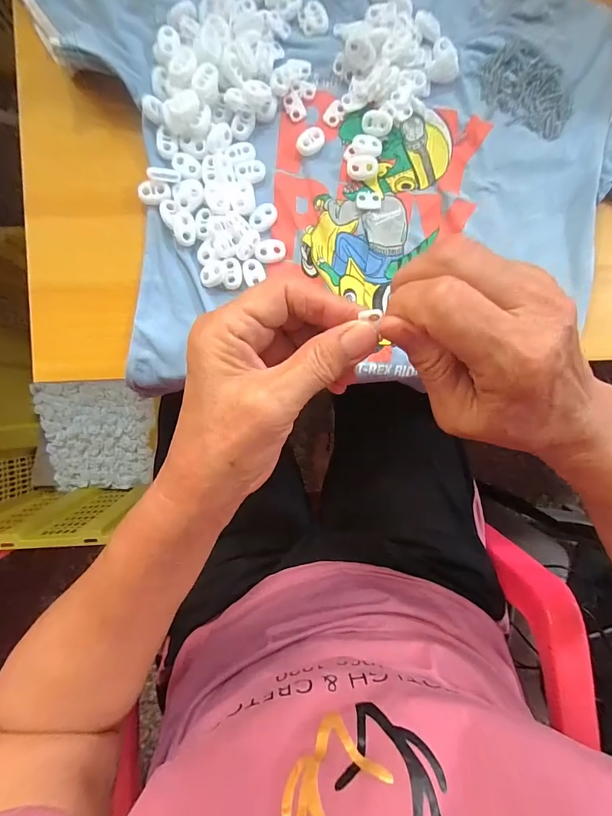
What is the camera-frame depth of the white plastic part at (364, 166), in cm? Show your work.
Opposite edges: (346, 168), (378, 168)
Actual size across the view: about 2.4 cm
Apparent size = 378 - 346 = 32 px
Focal length: about 370 px
Depth = focal length * actual size / apparent size = 370 * 2.4 / 32 = 27.8 cm
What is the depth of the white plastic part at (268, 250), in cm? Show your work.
Opposite edges: (254, 251), (286, 251)
Actual size across the view: about 2.3 cm
Apparent size = 286 - 254 = 32 px
Depth = focal length * actual size / apparent size = 370 * 2.3 / 32 = 26.6 cm
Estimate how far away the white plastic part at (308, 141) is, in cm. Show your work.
Opposite edges: (310, 127), (310, 156)
Actual size across the view: about 2.1 cm
Apparent size = 156 - 127 = 29 px
Depth = focal length * actual size / apparent size = 370 * 2.1 / 29 = 26.8 cm
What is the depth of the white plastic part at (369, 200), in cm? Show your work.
Opposite edges: (355, 200), (382, 200)
Actual size across the view: about 2.0 cm
Apparent size = 382 - 355 = 27 px
Depth = focal length * actual size / apparent size = 370 * 2.0 / 27 = 27.4 cm
